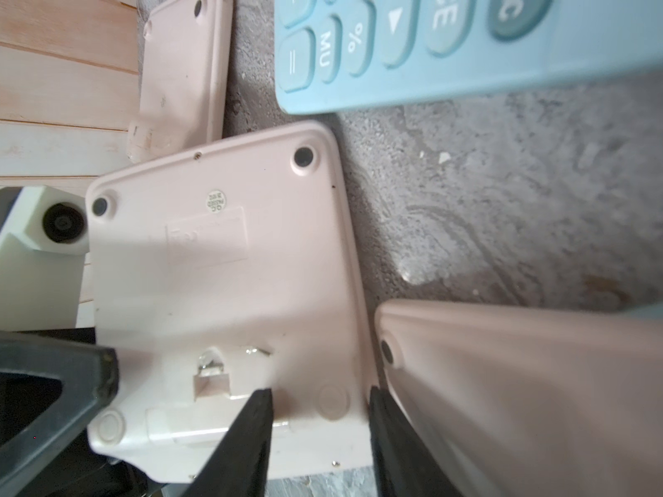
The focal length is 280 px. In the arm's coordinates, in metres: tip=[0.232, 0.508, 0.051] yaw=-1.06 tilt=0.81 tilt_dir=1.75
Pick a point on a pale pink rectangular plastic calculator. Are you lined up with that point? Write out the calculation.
Pale pink rectangular plastic calculator: at (221, 280)
Spot straight below the gripper: (324, 403)
Error right in the image ≈ -0.039 m
Error up in the image ≈ 0.035 m
Image right, in the arm's axes = (cos(yaw), sin(yaw)) = (cos(-1.06), sin(-1.06)) = (0.489, -0.872)
Image up, in the arm's axes = (-sin(yaw), cos(yaw)) = (0.872, 0.489)
Move = error right × image right + error up × image up = -0.039 × (0.489, -0.872) + 0.035 × (0.872, 0.489) = (0.011, 0.051) m
New position = tip + move = (0.232, 0.508) + (0.011, 0.051) = (0.243, 0.559) m
Distance to move = √(0.011² + 0.051²) = 0.052 m
Lined up (within 0.02 m)? 0.052 ≥ 0.02, so no
